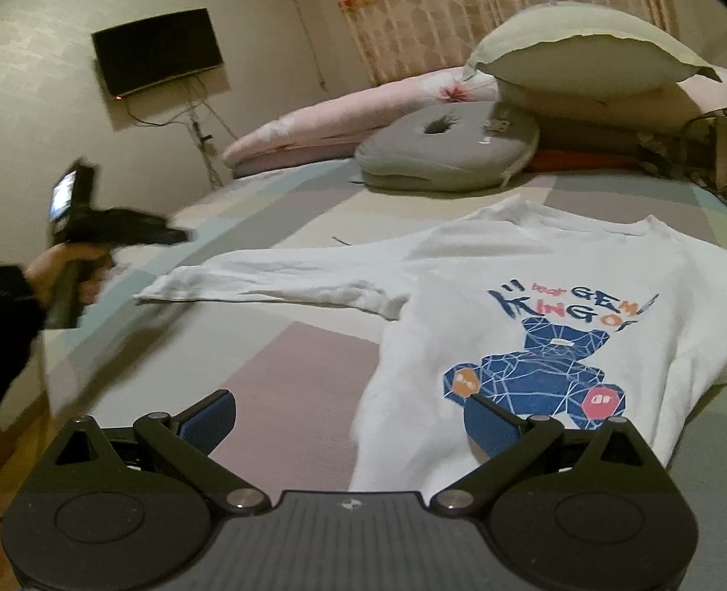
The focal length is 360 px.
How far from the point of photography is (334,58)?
2.391 metres

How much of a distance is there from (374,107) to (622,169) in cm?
58.2

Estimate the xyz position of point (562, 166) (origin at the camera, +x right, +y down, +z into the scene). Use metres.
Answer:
(0.339, -0.222, 0.510)

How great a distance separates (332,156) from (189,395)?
868 millimetres

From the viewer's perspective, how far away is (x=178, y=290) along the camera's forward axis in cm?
46.1

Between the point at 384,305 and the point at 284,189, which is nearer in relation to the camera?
the point at 384,305

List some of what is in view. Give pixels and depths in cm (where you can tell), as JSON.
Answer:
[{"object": "white sweatshirt", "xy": [531, 290], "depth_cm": 26.9}, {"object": "bed", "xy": [292, 381], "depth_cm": 26.5}, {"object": "grey ring cushion", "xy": [450, 147]}]

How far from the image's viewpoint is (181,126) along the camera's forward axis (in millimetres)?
1603

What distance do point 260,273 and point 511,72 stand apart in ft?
1.622

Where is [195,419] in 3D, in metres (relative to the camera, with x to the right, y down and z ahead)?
(-0.050, 0.037, 0.094)

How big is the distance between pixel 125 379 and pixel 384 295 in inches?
11.72

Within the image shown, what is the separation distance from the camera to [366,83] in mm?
2449

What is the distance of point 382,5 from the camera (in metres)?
1.928

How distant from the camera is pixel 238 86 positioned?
182.7cm

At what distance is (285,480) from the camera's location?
18.9cm

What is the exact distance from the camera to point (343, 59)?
2400mm

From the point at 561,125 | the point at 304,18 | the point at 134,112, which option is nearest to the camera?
the point at 561,125

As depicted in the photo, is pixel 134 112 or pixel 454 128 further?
pixel 134 112
